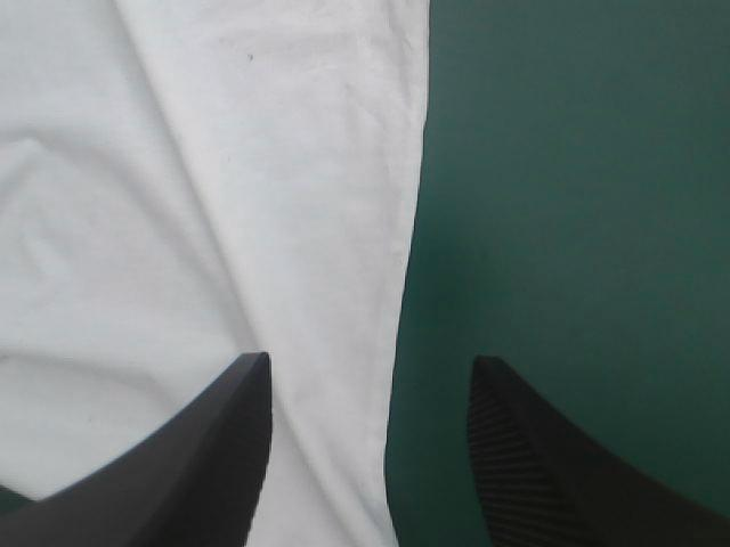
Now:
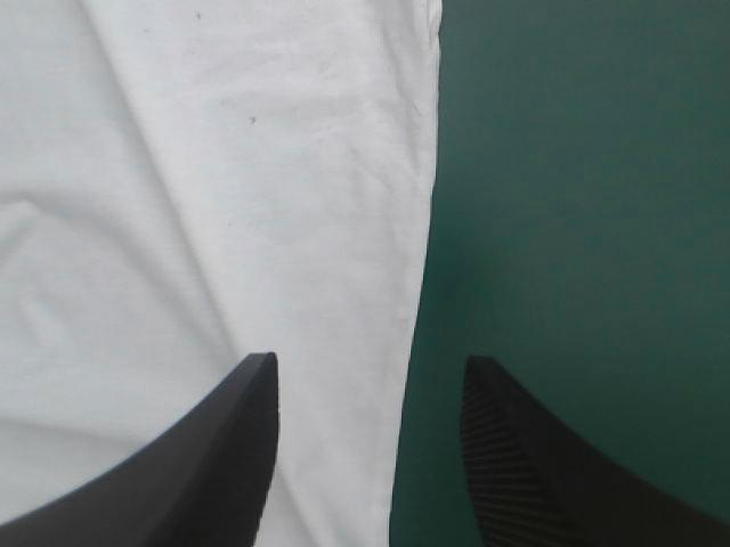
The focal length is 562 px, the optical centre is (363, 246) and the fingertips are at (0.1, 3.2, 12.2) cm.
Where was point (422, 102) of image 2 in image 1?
[414, 36]
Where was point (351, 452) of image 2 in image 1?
[347, 385]
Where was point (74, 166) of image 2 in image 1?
[78, 104]
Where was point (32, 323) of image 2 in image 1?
[35, 259]
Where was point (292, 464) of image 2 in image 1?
[290, 392]
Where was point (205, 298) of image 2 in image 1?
[206, 231]
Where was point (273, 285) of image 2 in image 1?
[271, 220]
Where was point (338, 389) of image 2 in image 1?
[334, 324]
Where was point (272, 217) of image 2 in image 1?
[270, 152]
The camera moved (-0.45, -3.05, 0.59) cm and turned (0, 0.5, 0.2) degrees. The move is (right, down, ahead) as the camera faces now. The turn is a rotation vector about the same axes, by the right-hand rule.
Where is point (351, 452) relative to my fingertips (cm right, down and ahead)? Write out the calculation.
In image 1: (347, 385)
Lens distortion: small
With the camera's turn undone = (347, 385) rotated by (0, -0.5, -0.2) degrees = (343, 385)
Shift in y = 385 - 452 = -67 px
Pixels from centre = 385 - 246 = 139 px
Depth = (focal length × move down - pixels from centre × move ahead) / shift = (562 × (-3.05) - 139 × 0.59) / (-67) = (-1714.1 - 82.01) / (-67) = -1796.11 / (-67) = 26.8 cm
Right of the camera = (x - centre x) × depth / focal length = (351 - 363) × 26.8 / 562 = -0.6 cm
Down from the camera = (y - centre y) × depth / focal length = (452 - 246) × 26.8 / 562 = 9.8 cm
Offset = (right, down, depth) - fingertips = (-0.6, 9.8, 26.8) - (0.1, 3.2, 12.2) = (-0.7, 6.6, 14.6) cm
Is that point where the fingertips would close? no
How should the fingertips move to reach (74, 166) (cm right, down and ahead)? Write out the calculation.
In image 1: (78, 104)
Lens distortion: small
With the camera's turn undone = (78, 104) rotated by (0, -0.5, -0.2) degrees = (71, 104)
Shift in y = 104 - 166 = -62 px
Pixels from centre = 104 - 246 = -142 px
Depth = (focal length × move down - pixels from centre × move ahead) / shift = (562 × (-3.05) - (-142) × 0.59) / (-62) = (-1714.1 - (-83.78)) / (-62) = -1630.32 / (-62) = 26.3 cm
Right of the camera = (x - centre x) × depth / focal length = (74 - 363) × 26.3 / 562 = -13.5 cm
Down from the camera = (y - centre y) × depth / focal length = (166 - 246) × 26.3 / 562 = -3.7 cm
Offset = (right, down, depth) - fingertips = (-13.5, -3.7, 26.3) - (0.1, 3.2, 12.2) = (-13.6, -6.9, 14.1) cm
Is that point where the fingertips would close? no
